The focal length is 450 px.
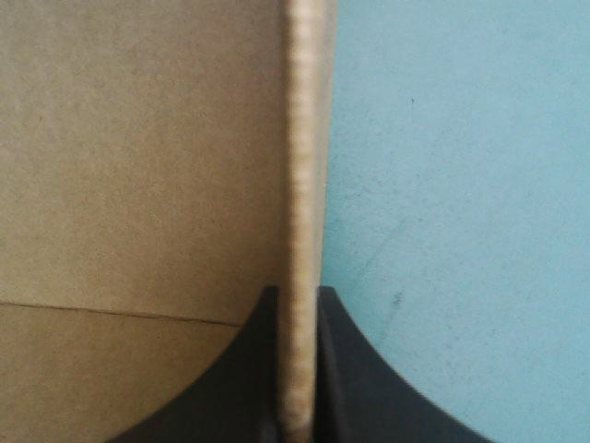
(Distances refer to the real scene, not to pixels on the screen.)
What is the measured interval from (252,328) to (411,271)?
0.248 m

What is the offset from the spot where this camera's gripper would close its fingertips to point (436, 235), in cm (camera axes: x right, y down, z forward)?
(10.1, -0.7, 20.4)

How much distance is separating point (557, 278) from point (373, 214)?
0.439 ft

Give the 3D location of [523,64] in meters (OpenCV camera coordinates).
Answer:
(0.170, -0.101, 0.341)

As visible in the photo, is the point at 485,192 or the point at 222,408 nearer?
the point at 222,408

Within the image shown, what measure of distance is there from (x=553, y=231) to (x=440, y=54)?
15.1 centimetres

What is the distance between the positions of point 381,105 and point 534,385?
221mm

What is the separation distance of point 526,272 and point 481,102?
0.126 metres

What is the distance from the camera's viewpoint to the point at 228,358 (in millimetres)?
84

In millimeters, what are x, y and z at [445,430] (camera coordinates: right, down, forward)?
(21, 31, 62)

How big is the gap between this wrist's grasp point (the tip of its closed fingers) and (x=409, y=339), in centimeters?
22.1

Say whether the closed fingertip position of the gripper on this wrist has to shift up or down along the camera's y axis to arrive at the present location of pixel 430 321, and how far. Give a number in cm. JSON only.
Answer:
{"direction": "down", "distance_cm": 5.3}

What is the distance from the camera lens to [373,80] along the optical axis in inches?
13.46

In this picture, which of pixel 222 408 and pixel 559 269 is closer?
pixel 222 408

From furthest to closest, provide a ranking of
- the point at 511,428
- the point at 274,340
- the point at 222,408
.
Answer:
the point at 511,428
the point at 274,340
the point at 222,408

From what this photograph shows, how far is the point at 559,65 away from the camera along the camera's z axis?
340 mm

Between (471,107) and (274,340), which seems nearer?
(274,340)

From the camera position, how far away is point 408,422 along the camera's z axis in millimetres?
65

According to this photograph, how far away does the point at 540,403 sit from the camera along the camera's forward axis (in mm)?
311

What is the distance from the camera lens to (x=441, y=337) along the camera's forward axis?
318 mm

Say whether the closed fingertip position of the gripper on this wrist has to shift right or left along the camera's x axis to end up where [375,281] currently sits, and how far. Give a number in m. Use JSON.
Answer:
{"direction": "right", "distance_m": 0.057}

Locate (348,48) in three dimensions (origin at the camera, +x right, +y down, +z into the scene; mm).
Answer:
(41, -114, 345)

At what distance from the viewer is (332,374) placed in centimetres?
8.0

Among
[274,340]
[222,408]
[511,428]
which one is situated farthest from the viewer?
[511,428]

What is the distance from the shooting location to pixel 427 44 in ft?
1.130

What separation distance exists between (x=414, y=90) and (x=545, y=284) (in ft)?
0.543

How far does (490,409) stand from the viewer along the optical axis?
0.311 meters
